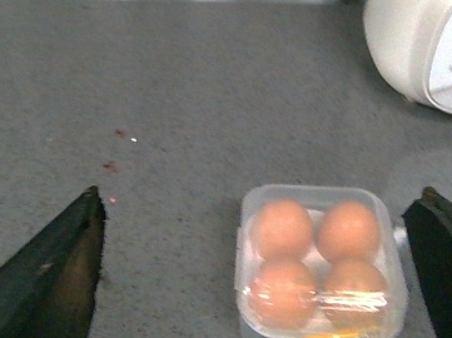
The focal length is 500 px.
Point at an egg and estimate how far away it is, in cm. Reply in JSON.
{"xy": [283, 283], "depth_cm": 29.4}
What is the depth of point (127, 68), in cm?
59.6
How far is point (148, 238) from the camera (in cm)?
39.2
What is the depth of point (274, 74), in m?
0.586
